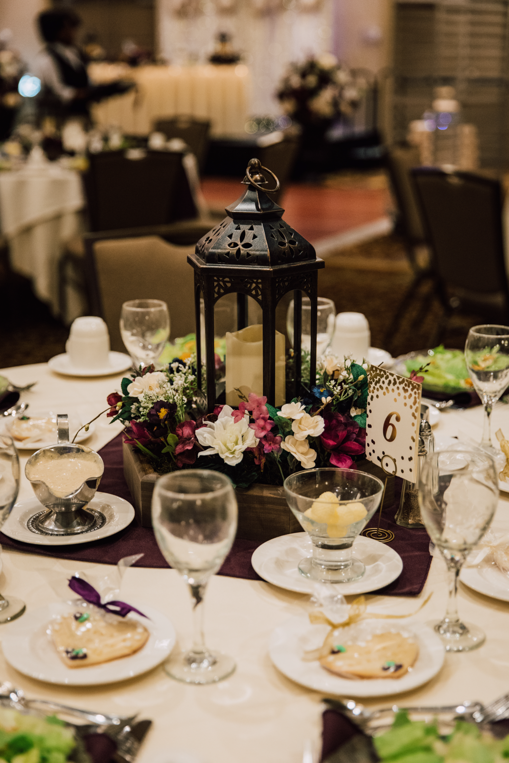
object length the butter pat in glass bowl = 119 millimetres.
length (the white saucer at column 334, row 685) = 162 millimetres.
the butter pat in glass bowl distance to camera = 1287 millimetres.
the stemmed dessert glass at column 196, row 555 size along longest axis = 194 millimetres.
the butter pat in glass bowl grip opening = 81 millimetres.
